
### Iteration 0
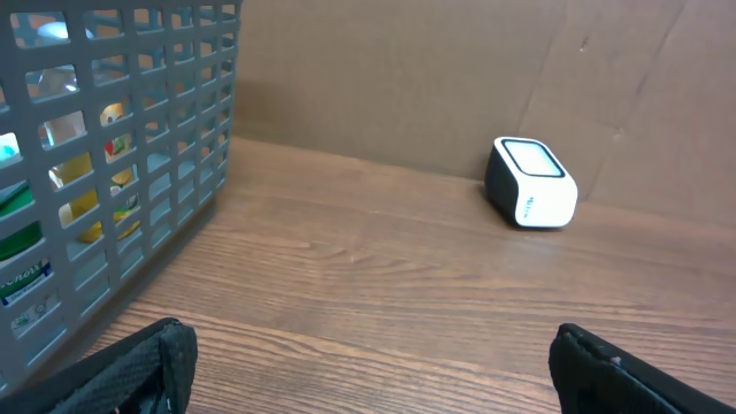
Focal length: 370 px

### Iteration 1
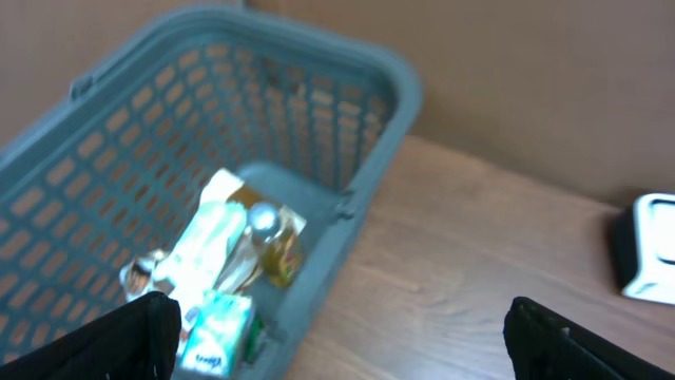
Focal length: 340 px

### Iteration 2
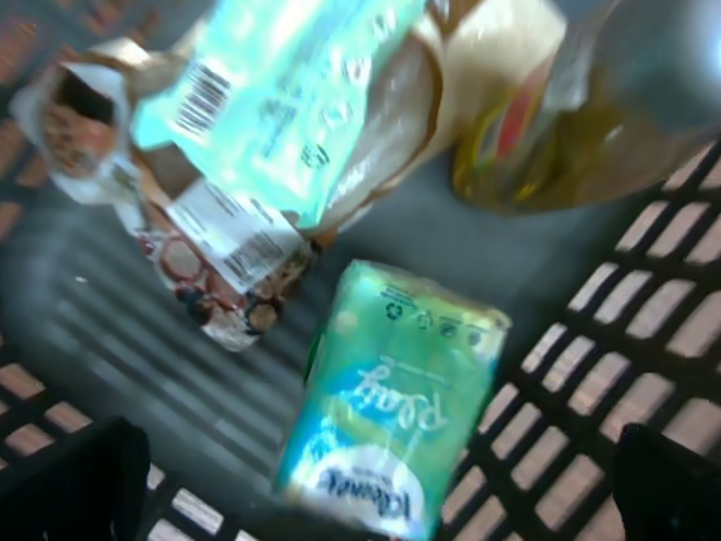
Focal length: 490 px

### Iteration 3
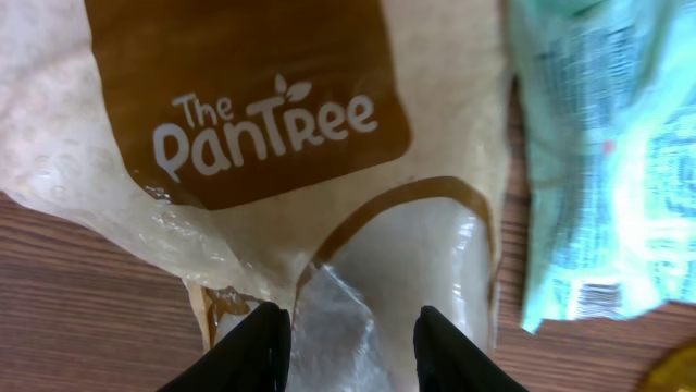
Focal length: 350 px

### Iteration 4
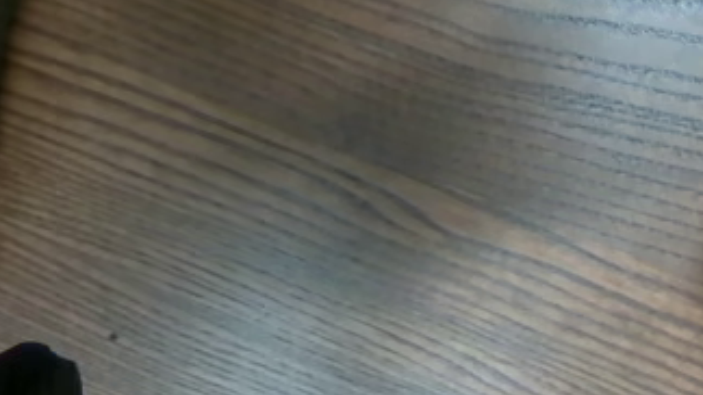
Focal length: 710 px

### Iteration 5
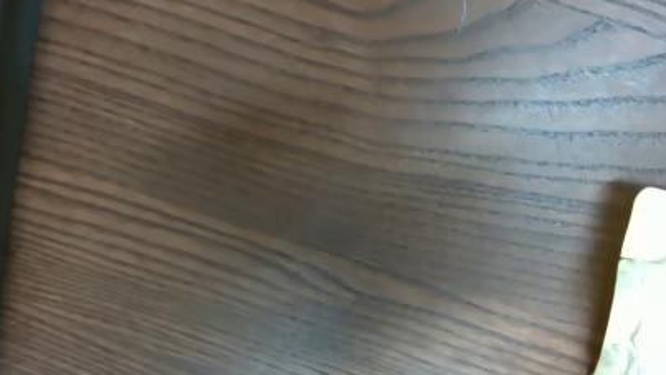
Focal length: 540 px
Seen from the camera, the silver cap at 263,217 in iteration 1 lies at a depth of 356 millimeters.
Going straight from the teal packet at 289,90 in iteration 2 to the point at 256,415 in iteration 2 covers 162 millimeters.
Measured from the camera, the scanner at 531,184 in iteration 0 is 473 millimeters away.
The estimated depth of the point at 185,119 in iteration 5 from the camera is 236 millimeters.
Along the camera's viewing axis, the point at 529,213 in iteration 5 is 219 millimeters out.
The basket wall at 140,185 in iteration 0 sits 254 millimeters from the camera.
